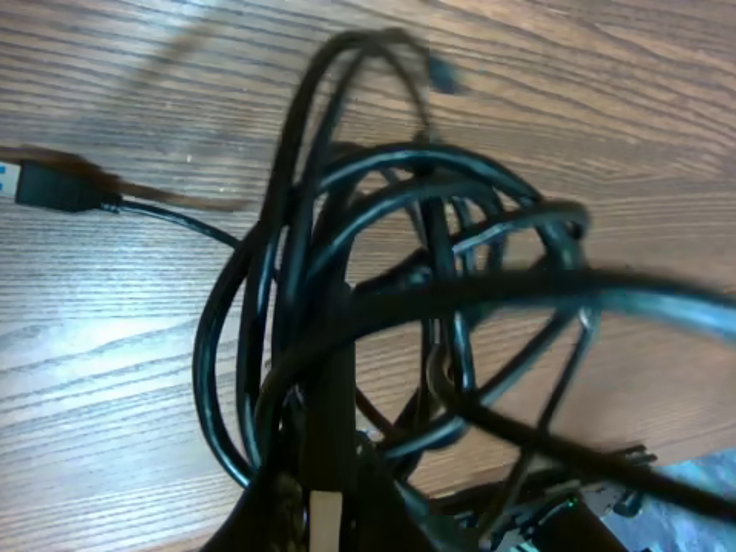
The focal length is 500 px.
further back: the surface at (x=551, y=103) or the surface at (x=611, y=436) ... The surface at (x=611, y=436)
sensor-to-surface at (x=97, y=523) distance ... 282 millimetres
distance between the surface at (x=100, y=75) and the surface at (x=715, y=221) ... 425 millimetres
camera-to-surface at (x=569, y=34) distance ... 253 millimetres
